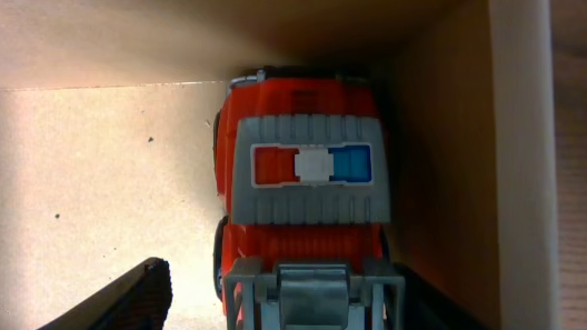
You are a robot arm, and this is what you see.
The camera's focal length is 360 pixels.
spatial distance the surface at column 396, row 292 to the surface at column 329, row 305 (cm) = 1.5
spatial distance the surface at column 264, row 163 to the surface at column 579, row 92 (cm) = 16.2
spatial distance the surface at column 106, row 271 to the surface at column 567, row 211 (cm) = 20.7
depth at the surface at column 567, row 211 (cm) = 17.0
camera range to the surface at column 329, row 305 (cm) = 8.0
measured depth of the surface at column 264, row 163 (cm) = 8.8
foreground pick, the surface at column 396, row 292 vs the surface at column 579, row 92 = surface at column 396, row 292
